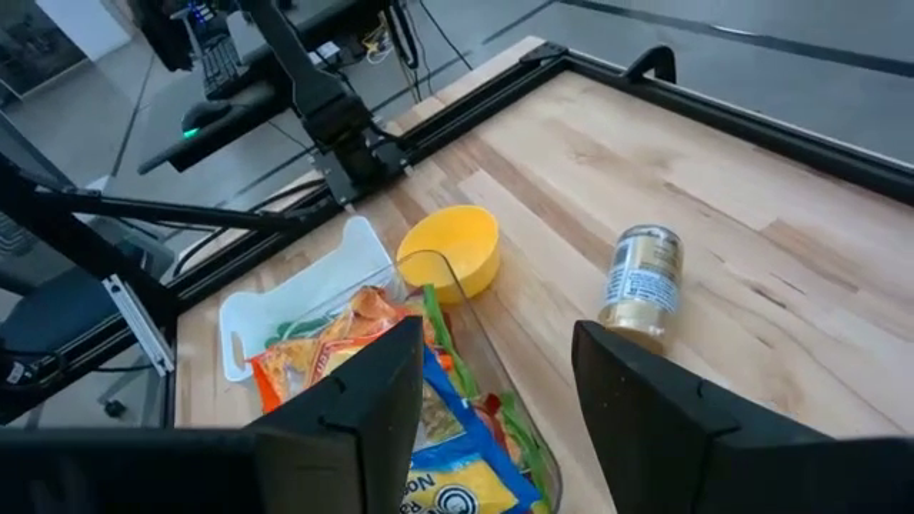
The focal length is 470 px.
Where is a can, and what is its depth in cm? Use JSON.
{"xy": [639, 280], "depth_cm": 37.5}
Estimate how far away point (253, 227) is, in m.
0.674
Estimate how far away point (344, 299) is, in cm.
56.5
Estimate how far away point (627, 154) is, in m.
0.565
